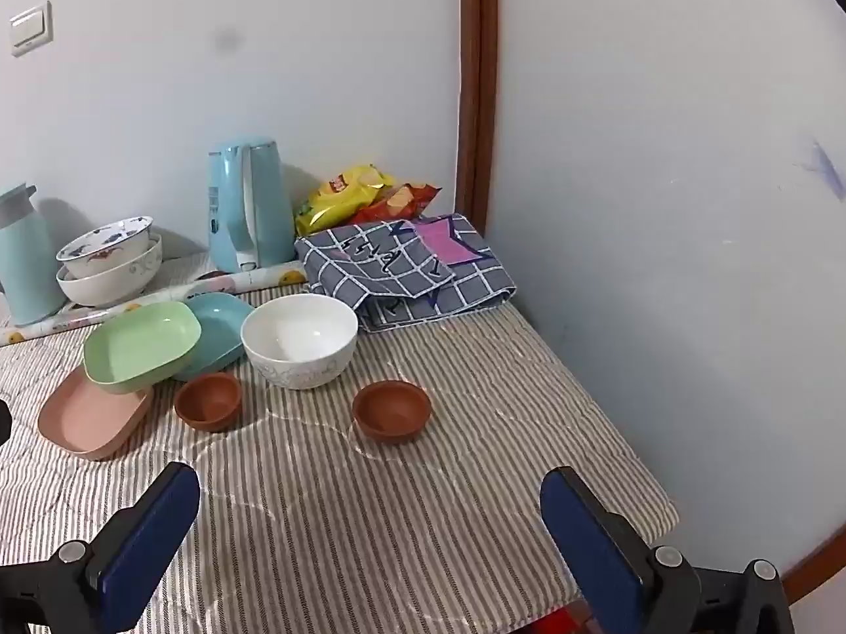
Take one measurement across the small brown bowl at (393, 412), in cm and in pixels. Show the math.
Physical size ≈ 7.2 cm
Opposite edges: (352, 411), (431, 411)
Size in the image = 431 − 352 = 79 px
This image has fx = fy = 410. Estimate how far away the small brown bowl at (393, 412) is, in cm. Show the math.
Depth = focal length × physical size ÷ size in the image = 410 × 7.2 ÷ 79 = 37.4 cm
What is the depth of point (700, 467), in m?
0.348
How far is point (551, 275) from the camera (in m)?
0.606
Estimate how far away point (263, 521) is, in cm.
30.1
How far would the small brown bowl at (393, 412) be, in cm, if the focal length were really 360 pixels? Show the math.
Depth = focal length × physical size ÷ size in the image = 360 × 7.2 ÷ 79 = 32.8 cm
